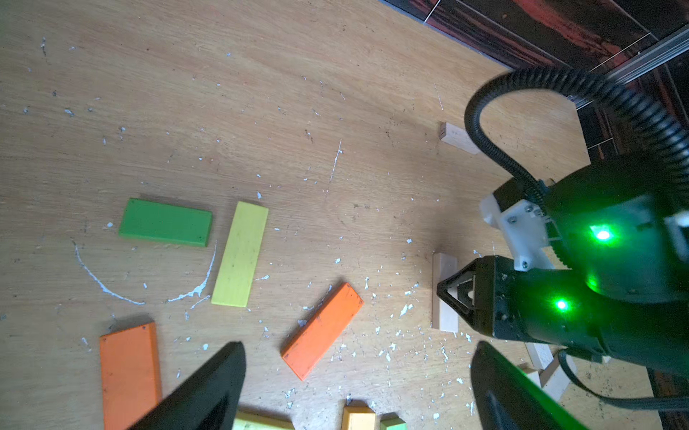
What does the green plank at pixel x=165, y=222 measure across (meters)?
Around 0.031 m
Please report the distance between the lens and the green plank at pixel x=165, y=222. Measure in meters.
Around 0.205 m
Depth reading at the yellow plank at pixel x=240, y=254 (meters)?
Around 0.222 m
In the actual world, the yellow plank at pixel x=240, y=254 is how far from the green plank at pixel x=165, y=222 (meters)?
Around 0.065 m
